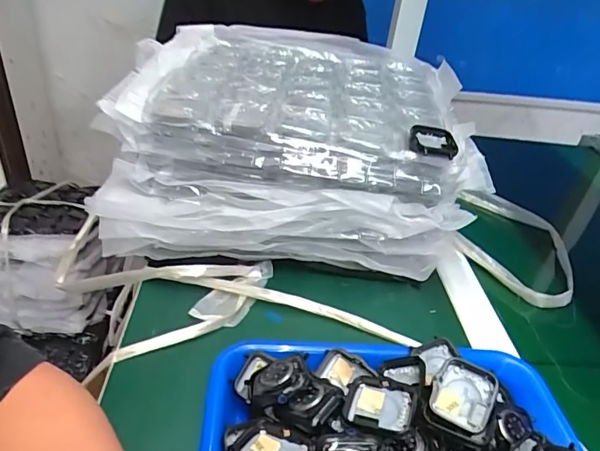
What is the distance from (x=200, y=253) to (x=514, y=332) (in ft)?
1.146

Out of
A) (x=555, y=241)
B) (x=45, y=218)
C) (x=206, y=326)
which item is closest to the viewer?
(x=206, y=326)

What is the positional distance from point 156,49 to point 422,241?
0.404m

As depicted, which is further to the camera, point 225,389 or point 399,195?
point 399,195

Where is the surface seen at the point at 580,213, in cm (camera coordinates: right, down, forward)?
(53.4, -2.3, 88.3)

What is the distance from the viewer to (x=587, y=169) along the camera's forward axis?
863 mm

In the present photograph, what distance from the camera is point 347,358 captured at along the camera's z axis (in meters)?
0.348

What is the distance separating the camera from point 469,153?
0.413m

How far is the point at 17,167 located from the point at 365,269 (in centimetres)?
114.2

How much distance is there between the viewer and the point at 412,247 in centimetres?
44.1

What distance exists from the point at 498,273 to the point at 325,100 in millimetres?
254

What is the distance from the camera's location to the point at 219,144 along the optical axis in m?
0.409

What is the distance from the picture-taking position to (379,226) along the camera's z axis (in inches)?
17.08

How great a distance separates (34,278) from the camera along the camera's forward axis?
909mm

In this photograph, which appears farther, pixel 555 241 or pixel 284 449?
pixel 555 241

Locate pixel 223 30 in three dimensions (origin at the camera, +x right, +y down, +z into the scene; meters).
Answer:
(-0.104, -0.265, 0.632)

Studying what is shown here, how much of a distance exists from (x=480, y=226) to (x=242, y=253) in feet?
1.151

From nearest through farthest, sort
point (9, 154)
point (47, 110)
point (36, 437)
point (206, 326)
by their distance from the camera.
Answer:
point (36, 437)
point (206, 326)
point (9, 154)
point (47, 110)

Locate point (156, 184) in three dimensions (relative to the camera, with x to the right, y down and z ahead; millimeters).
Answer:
(-133, -38, 431)

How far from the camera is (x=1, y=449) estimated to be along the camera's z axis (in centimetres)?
24.0

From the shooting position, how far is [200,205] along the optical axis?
0.438 meters

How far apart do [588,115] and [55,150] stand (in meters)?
1.642

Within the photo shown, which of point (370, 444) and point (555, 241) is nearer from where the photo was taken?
point (370, 444)
